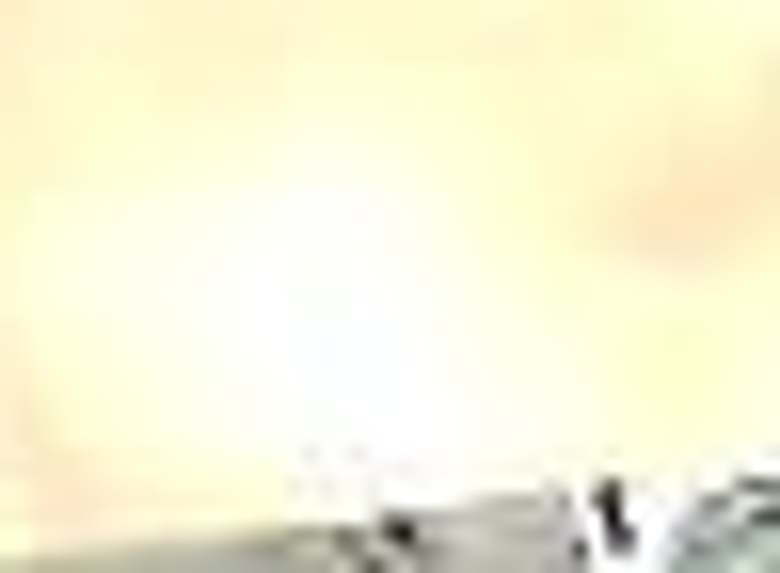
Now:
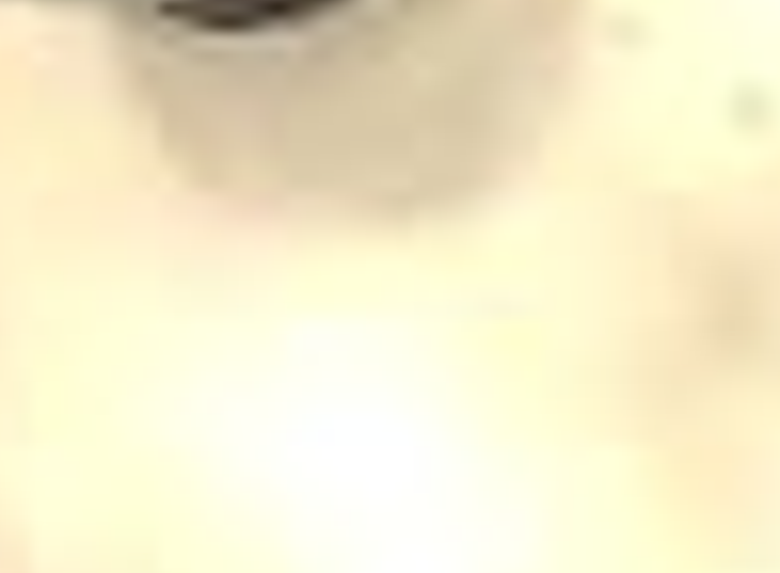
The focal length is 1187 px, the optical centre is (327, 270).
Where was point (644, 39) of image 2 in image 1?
out of view
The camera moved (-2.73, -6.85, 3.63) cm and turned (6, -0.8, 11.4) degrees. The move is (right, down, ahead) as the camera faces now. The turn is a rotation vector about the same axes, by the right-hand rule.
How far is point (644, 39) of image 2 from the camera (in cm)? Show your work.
Same point in image 1: out of view, so can't triangulate
Depth ~ 30.5 cm
